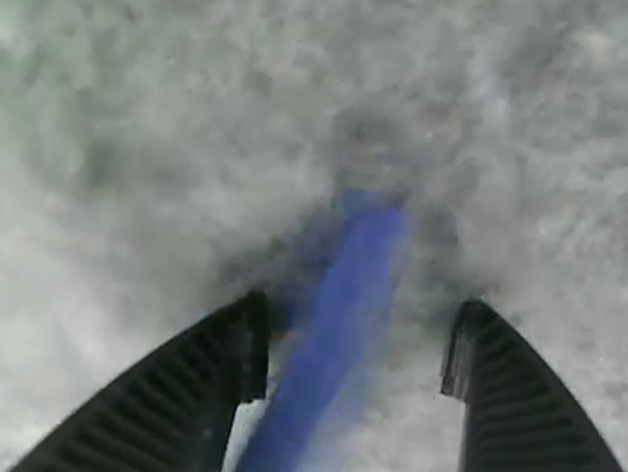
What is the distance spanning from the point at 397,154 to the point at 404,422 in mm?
62

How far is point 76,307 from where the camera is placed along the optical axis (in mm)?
121

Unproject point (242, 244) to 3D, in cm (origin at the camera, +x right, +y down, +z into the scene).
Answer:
(-1.2, 0.1, 11.4)

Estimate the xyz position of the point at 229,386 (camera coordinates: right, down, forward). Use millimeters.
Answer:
(-14, 25, 112)

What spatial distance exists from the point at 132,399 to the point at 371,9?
0.07 m

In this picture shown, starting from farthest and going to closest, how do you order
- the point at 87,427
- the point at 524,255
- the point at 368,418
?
the point at 368,418, the point at 524,255, the point at 87,427

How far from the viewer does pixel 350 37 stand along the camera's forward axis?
0.10 meters

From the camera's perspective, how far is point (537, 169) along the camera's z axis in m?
0.11

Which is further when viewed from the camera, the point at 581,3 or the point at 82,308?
the point at 82,308

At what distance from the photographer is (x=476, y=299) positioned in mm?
122

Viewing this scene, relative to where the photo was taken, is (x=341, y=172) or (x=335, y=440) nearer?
(x=341, y=172)

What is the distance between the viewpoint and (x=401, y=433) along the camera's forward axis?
0.14 metres

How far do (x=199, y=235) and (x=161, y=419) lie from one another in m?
0.03

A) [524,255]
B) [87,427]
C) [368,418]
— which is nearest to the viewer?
[87,427]

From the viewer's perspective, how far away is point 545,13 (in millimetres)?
95

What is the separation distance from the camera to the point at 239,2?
0.09 m

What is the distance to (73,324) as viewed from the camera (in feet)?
0.40

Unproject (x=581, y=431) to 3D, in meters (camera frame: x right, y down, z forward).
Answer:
(0.037, 0.027, 0.094)

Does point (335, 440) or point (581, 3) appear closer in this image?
point (581, 3)

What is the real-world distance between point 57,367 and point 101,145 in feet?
0.16

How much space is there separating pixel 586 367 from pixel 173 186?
8.8cm

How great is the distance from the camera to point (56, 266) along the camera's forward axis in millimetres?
115

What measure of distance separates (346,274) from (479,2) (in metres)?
0.05
